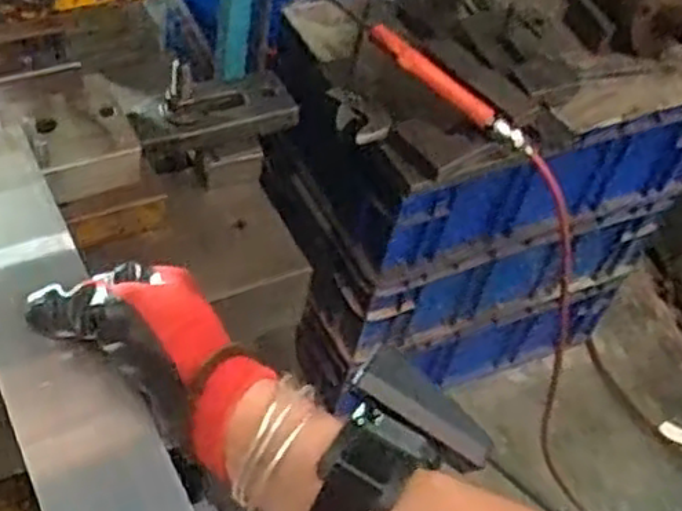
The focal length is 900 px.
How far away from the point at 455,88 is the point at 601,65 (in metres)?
0.32

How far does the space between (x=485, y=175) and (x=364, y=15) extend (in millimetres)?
237

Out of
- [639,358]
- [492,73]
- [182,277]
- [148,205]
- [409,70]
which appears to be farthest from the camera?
[639,358]

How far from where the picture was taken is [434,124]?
35.98 inches

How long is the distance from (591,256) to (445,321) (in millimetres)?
226

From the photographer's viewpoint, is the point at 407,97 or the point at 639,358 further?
the point at 639,358

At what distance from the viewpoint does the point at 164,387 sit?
412mm

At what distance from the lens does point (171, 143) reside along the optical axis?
1.882ft

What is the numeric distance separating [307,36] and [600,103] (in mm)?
336

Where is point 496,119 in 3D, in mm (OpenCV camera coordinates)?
(153, -135, 904)

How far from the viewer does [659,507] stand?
127.9 cm

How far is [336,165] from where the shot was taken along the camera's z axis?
103.6cm

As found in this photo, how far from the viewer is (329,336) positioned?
118.3 cm

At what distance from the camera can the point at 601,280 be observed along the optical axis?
4.381 feet

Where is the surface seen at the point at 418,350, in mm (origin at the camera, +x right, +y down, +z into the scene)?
(103, 129, 1232)

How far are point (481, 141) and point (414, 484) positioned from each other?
0.58 m

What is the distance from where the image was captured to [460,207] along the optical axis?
40.50 inches

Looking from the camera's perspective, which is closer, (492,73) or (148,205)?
(148,205)

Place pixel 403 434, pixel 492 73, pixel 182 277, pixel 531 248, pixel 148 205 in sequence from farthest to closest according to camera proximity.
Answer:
pixel 531 248
pixel 492 73
pixel 148 205
pixel 182 277
pixel 403 434

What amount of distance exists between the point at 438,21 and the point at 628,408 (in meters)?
0.68

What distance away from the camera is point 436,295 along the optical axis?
1.15 meters

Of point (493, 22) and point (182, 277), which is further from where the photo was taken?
point (493, 22)

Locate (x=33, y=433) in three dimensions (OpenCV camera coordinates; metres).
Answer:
(-0.143, 0.083, 0.408)
